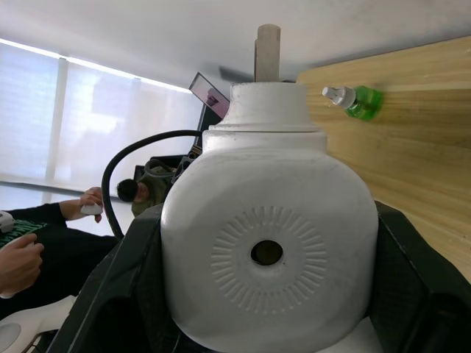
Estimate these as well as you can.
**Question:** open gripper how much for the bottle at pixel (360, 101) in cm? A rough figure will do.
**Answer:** 4

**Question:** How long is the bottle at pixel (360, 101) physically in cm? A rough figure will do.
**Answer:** 8

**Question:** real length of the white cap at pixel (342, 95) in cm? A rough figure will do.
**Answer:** 4

